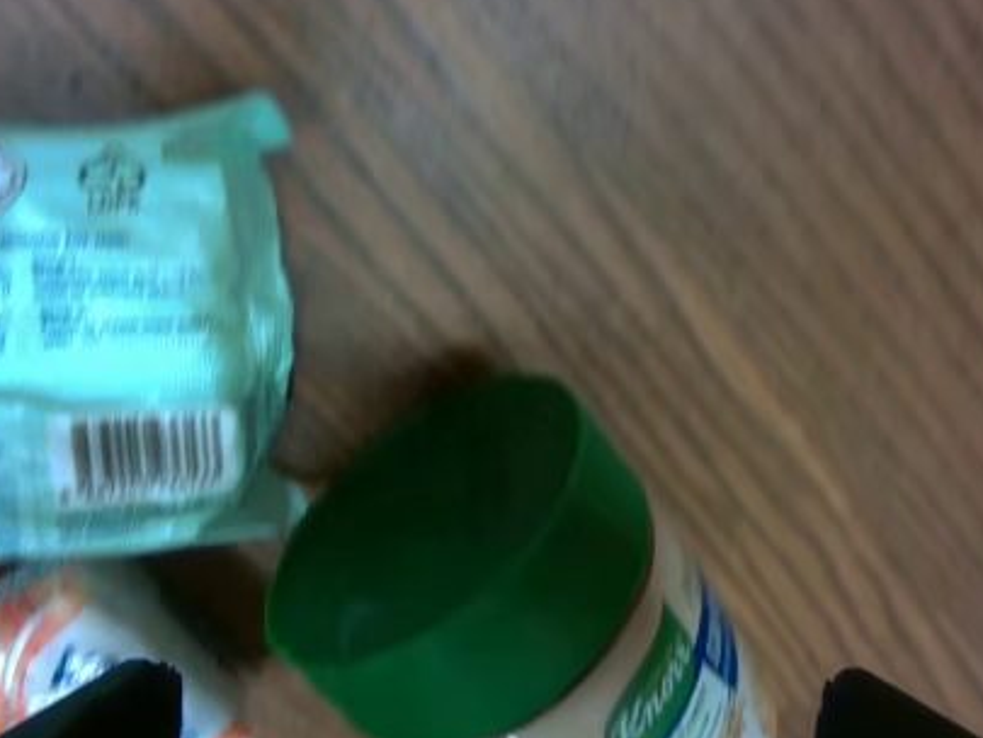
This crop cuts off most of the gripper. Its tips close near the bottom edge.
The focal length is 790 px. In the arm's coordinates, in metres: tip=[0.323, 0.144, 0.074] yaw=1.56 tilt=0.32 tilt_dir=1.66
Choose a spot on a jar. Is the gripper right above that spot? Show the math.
Jar: at (496, 615)
Where the gripper would land: (451, 594)
Gap right in the image: about 0.005 m
Gap up in the image: about -0.001 m
Image right, in the arm's axes = (cos(yaw), sin(yaw)) = (cos(1.56), sin(1.56)) = (0.011, 1.000)
Image up, in the arm's axes = (-sin(yaw), cos(yaw)) = (-1.000, 0.011)
Move = gap right * image right + gap up * image up = 0.005 * (0.011, 1.000) + (-0.001) * (-1.000, 0.011) = (0.001, 0.005) m
New position = tip + move = (0.323, 0.144) + (0.001, 0.005) = (0.324, 0.149) m
Distance to move = sqrt(0.001^2 + 0.005^2) = 0.005 m
Lined up (within 0.02 m)? 0.005 < 0.02, so yes
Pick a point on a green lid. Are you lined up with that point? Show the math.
Green lid: at (464, 569)
Where the gripper would land: (451, 594)
Gap right in the image: about 0.003 m
Gap up in the image: about 0.002 m
Image right, in the arm's axes = (cos(yaw), sin(yaw)) = (cos(1.56), sin(1.56)) = (0.011, 1.000)
Image up, in the arm's axes = (-sin(yaw), cos(yaw)) = (-1.000, 0.011)
Move = gap right * image right + gap up * image up = 0.003 * (0.011, 1.000) + 0.002 * (-1.000, 0.011) = (-0.002, 0.003) m
New position = tip + move = (0.323, 0.144) + (-0.002, 0.003) = (0.321, 0.147) m
Distance to move = sqrt((-0.002)^2 + 0.003^2) = 0.004 m
Lined up (within 0.02 m)? 0.004 < 0.02, so yes
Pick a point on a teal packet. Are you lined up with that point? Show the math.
Teal packet: at (15, 307)
Where the gripper would land: (451, 594)
Gap right in the image: about -0.057 m
Gap up in the image: about 0.038 m
Image right, in the arm's axes = (cos(yaw), sin(yaw)) = (cos(1.56), sin(1.56)) = (0.011, 1.000)
Image up, in the arm's axes = (-sin(yaw), cos(yaw)) = (-1.000, 0.011)
Move = gap right * image right + gap up * image up = -0.057 * (0.011, 1.000) + 0.038 * (-1.000, 0.011) = (-0.039, -0.057) m
New position = tip + move = (0.323, 0.144) + (-0.039, -0.057) = (0.284, 0.087) m
Distance to move = sqrt((-0.039)^2 + (-0.057)^2) = 0.069 m
Lined up (within 0.02 m)? 0.069 >= 0.02, so no
